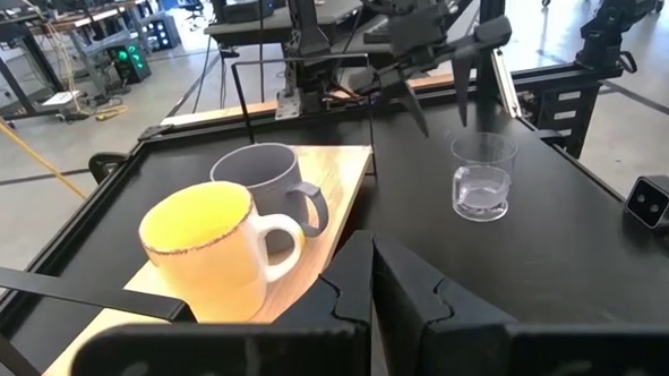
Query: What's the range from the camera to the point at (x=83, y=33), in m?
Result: 3.984 m
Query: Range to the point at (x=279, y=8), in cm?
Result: 118.9 cm
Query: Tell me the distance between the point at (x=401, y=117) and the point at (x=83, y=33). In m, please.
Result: 4.624 m
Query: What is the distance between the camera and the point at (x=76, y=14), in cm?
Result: 378.3 cm
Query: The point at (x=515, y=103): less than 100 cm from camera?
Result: yes
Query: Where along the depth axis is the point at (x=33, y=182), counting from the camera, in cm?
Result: 260.9 cm
